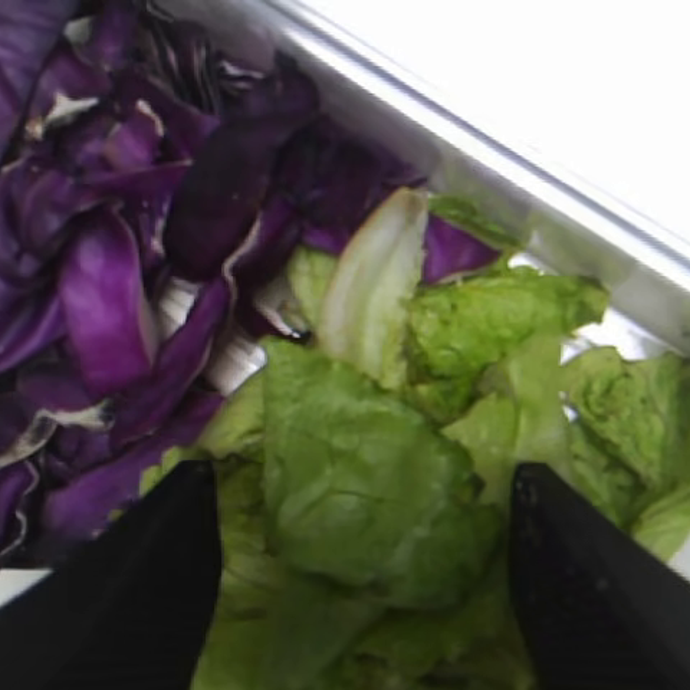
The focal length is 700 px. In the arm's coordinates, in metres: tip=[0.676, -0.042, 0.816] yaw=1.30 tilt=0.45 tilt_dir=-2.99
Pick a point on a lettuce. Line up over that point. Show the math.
Lettuce: pixel (370, 482)
Spot straight below the gripper: (364, 517)
Offset right in the picture ≈ 0.001 m
Offset up in the picture ≈ 0.005 m
Picture right, in the arm's axes = (cos(yaw), sin(yaw)) = (cos(1.30), sin(1.30)) = (0.267, 0.964)
Picture up, in the arm's axes = (-sin(yaw), cos(yaw)) = (-0.964, 0.267)
Move = offset right * picture right + offset up * picture up = 0.001 * (0.267, 0.964) + 0.005 * (-0.964, 0.267) = (-0.005, 0.002) m
Target = tip + move = (0.676, -0.042) + (-0.005, 0.002) = (0.671, -0.040) m
Distance to move = sqrt((-0.005)^2 + 0.002^2) = 0.005 m
Lined up already (within 0.02 m)? 0.005 < 0.02, so yes
